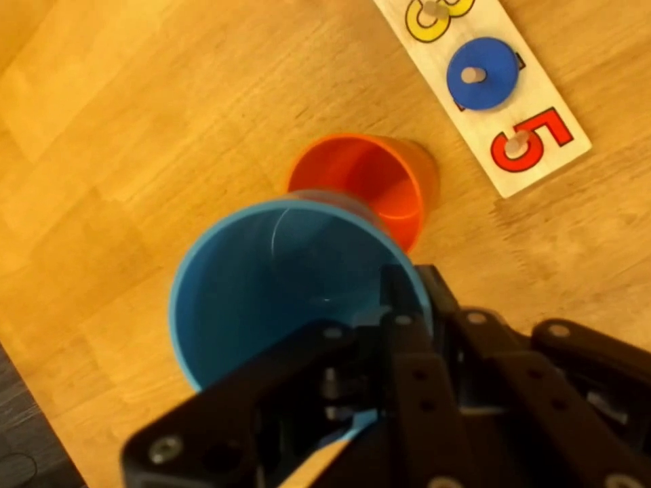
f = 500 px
- The blue cup seen at x=285, y=271 is how far from the camera? Use a full sentence.
- The z-distance from the camera to the blue cup seen at x=285, y=271 is 21.9 cm.
- Where along the depth axis is the point at x=586, y=47, counting from the camera? Use a full sentence.
- From the viewpoint of this photo, the point at x=586, y=47 is 26.6 cm away.
- Measure how far the blue disc seen at x=483, y=74 and the blue cup seen at x=285, y=271 are from each other. Use a full sentence.
- The vector from the blue disc seen at x=483, y=74 to the blue cup seen at x=285, y=271 has a length of 15.2 cm.
- Depth comparison between the orange cup seen at x=366, y=172 and the blue disc seen at x=483, y=74: which is farther? Use a full sentence.
- Comparing how far the orange cup seen at x=366, y=172 and the blue disc seen at x=483, y=74 are from the camera, the farther is the orange cup.
- Which of the point at x=272, y=355 or the point at x=134, y=464 is the shorter distance from the camera? Use a full sentence.
- Between the point at x=272, y=355 and the point at x=134, y=464, the one more in the foreground is the point at x=134, y=464.
- How far is the point at x=345, y=306 from where the picture was taken? Tell me briefly.
- The depth of the point at x=345, y=306 is 22.4 cm.
- Which of the point at x=266, y=184 and the point at x=522, y=401 is at the greater distance from the camera? Use a full sentence.
- For the point at x=266, y=184 versus the point at x=522, y=401, the deeper object is the point at x=266, y=184.
